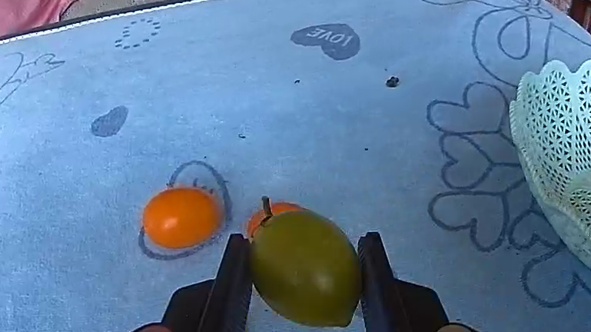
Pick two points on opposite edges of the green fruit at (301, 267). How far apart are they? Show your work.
Physical size ~ 2.7 cm
Edge pixels: (285, 318), (319, 214)
Size in the image = sqrt((319 - 285)**2 + (318 - 214)**2) = 109 px
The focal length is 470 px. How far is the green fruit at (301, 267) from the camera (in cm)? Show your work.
Distance = focal length * physical size / size in the image = 470 * 2.7 / 109 = 11.6 cm
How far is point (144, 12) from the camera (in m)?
0.548
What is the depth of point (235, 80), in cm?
40.3
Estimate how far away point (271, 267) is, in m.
0.109
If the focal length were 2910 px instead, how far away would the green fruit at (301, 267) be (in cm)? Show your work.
Distance = focal length * physical size / size in the image = 2910 * 2.7 / 109 = 72.1 cm
